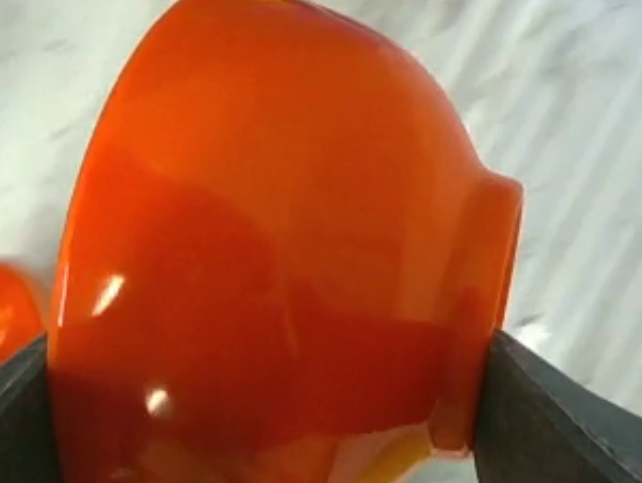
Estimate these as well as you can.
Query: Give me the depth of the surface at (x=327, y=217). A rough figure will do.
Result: Approx. 12 centimeters
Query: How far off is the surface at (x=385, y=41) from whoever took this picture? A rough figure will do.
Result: Approx. 15 centimeters
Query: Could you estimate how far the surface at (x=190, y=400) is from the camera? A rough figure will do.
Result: Approx. 12 centimeters
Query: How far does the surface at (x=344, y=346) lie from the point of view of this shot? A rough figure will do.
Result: Approx. 12 centimeters
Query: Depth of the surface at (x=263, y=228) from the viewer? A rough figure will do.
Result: Approx. 12 centimeters
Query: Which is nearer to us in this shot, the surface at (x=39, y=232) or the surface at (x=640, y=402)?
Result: The surface at (x=640, y=402)
